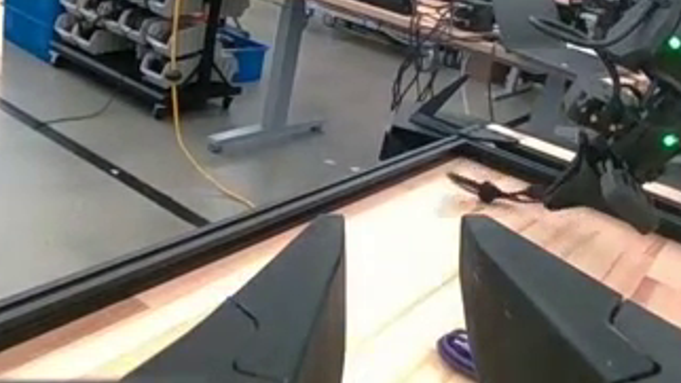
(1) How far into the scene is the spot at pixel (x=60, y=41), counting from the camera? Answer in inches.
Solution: 133.0
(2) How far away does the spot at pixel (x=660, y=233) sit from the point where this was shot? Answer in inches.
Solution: 28.7
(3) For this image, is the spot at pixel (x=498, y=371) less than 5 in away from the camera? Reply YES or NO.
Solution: YES
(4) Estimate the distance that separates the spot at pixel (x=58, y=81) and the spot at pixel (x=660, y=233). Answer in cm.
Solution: 311.8
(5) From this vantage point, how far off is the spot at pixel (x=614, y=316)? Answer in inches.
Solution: 2.8
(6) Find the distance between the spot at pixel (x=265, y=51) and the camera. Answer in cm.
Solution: 371.3
